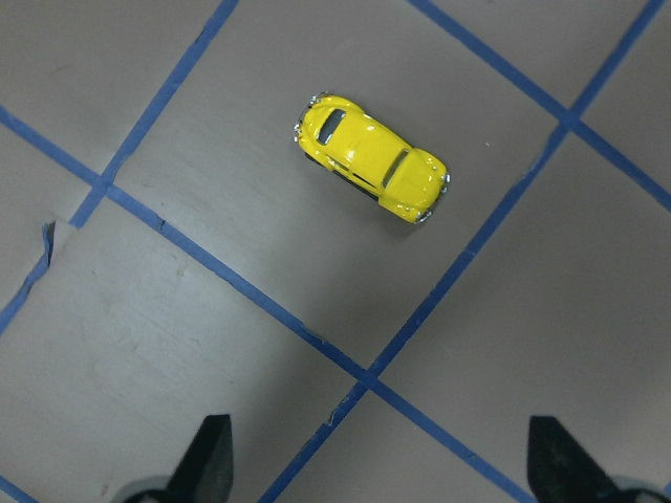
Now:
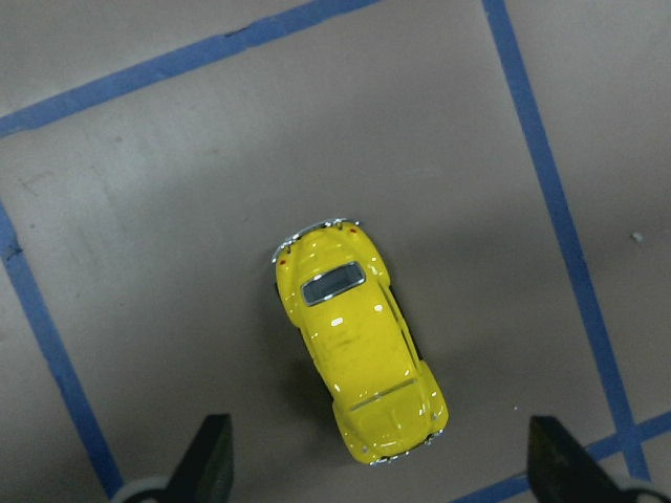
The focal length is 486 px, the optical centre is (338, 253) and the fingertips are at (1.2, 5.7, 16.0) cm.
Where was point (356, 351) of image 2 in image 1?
[363, 149]
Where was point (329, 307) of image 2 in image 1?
[335, 137]
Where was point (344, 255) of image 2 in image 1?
[328, 110]
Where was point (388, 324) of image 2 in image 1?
[374, 128]
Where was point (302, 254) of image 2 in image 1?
[307, 127]
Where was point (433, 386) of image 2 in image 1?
[425, 154]
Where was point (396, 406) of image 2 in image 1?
[409, 173]
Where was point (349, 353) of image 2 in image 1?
[359, 152]
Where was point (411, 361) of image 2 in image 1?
[400, 143]
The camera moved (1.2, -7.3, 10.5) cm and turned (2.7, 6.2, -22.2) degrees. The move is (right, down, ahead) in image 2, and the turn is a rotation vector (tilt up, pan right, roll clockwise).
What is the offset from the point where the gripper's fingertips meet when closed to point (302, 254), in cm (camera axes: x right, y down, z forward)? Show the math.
Match in image 1: (307, 127)
Lens distortion: small
With the camera's turn undone = (307, 127) rotated by (-2.7, -6.2, 22.2) degrees = (301, 137)
Parallax in y = 137 - 254 = -117 px
Pixels from centre = 137 - 253 = -116 px
Depth = (focal length × move down - pixels from centre × move ahead) / parallax = (486 × (-7.3) - (-116) × 10.5) / (-117) = (-3547.8 - (-1218)) / (-117) = -2329.8 / (-117) = 19.9 cm
Right of the camera = (x - centre x) × depth / focal length = (302 - 338) × 19.9 / 486 = -1.5 cm
Down from the camera = (y - centre y) × depth / focal length = (254 - 253) × 19.9 / 486 = 0.0 cm
From the fingertips = (right, down, depth) - fingertips = (-1.5, 0.0, 19.9) - (1.2, 5.7, 16.0) = (-2.7, -5.7, 3.9) cm
Would the fingertips close on that exact spot? no
